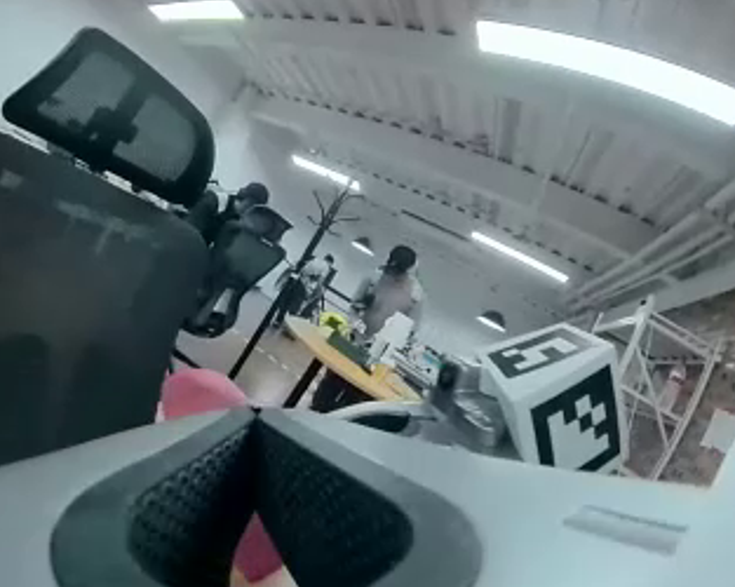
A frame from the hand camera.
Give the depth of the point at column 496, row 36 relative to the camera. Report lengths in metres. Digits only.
1.39
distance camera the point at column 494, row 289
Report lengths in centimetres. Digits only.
538
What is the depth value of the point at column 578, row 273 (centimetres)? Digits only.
467
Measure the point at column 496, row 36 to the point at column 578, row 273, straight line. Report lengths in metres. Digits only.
4.01
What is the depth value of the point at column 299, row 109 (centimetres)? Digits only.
416
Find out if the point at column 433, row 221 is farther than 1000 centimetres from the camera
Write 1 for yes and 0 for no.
0
